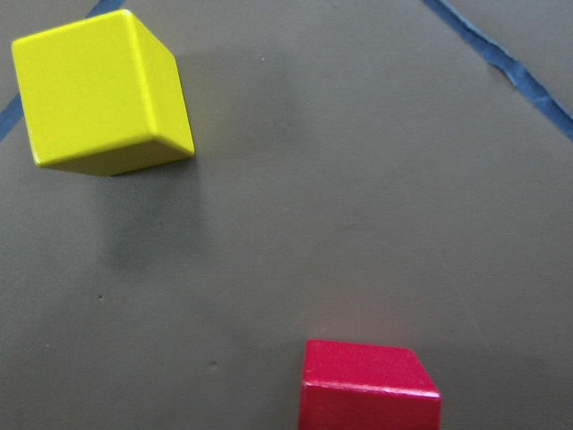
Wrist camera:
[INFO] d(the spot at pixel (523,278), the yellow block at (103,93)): 192 millimeters.
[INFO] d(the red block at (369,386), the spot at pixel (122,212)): 137 millimeters.
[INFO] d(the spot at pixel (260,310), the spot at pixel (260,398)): 42 millimeters.
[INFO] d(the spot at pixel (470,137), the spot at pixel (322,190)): 71 millimeters.
